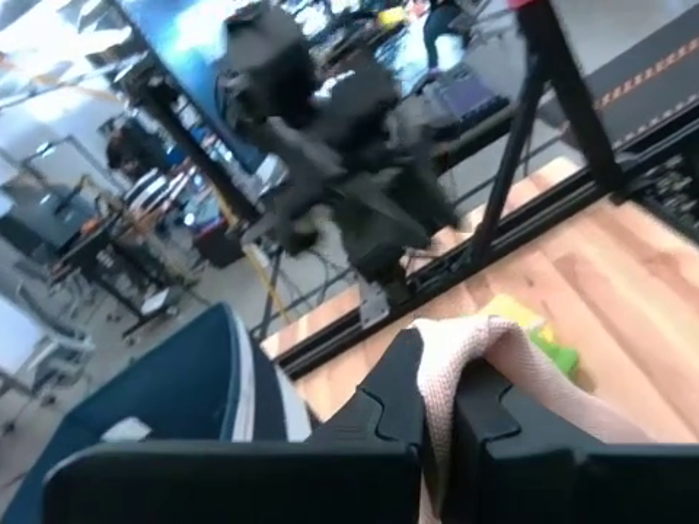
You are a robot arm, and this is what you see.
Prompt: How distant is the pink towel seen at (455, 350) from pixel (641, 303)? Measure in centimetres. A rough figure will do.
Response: Approximately 54 cm.

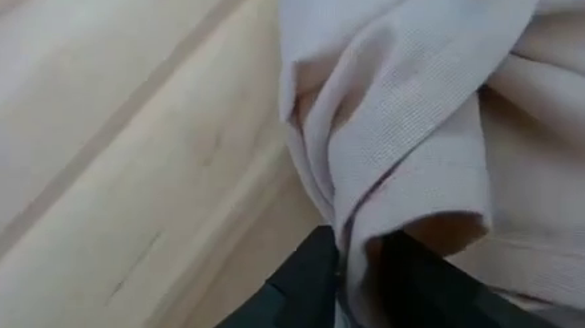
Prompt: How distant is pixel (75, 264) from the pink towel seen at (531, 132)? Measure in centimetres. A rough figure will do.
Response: Approximately 15 cm.

